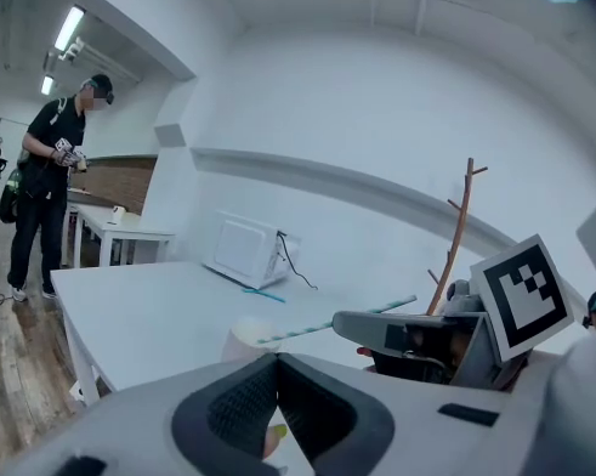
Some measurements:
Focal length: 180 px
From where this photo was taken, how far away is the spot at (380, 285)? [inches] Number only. 43
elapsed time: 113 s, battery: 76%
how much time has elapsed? 113 seconds have elapsed.
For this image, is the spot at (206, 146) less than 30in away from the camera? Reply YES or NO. NO
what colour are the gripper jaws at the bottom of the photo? they're black.
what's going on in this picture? it's a wide-angle view from a gripper over a white table in a bright room, with a few items on the table, another gripper on the right and a person standing off to the left.
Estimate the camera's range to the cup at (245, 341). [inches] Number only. 8
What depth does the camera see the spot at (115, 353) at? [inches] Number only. 6
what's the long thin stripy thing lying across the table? it looks like a striped drinking straw.
